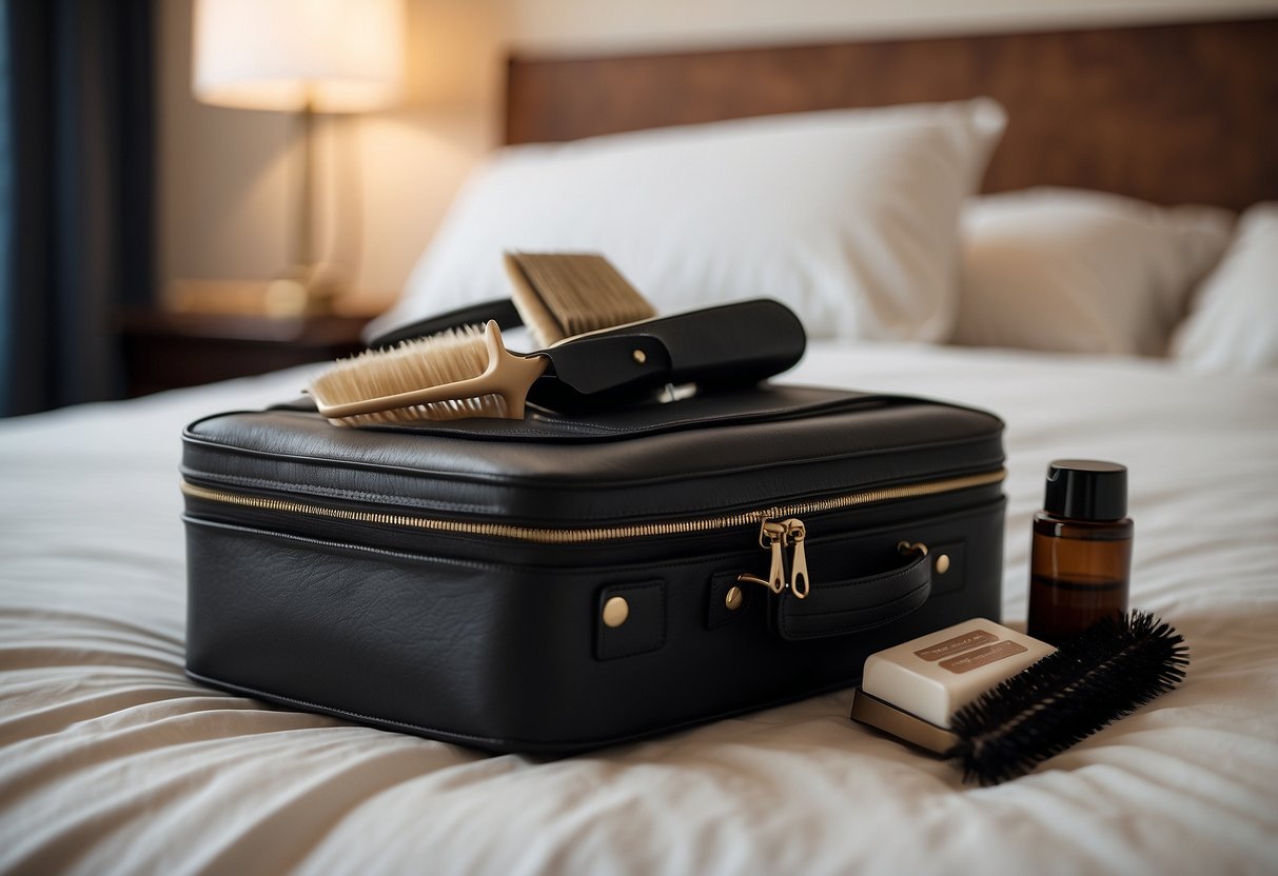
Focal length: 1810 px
<question>How wide should I open the fingers to get around the black bristle brush at [1066, 696]?</question>
<answer>approx. 38 mm</answer>
<question>From this photo, how wide is the brown glass bottle?</question>
<answer>approx. 47 mm</answer>
<question>Using depth, how far is the brown glass bottle at [1079, 550] from the white pillow at [739, 216]?</question>
<answer>approx. 776 mm</answer>
